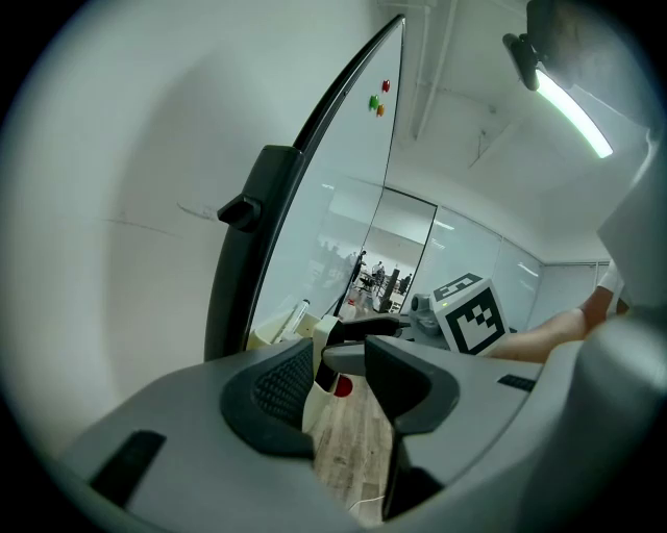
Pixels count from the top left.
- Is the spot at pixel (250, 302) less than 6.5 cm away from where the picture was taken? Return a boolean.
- False
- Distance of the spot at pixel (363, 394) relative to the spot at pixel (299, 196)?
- My estimate is 151.4 cm.
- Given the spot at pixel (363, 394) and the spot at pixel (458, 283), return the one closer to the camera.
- The spot at pixel (458, 283) is the nearer one.
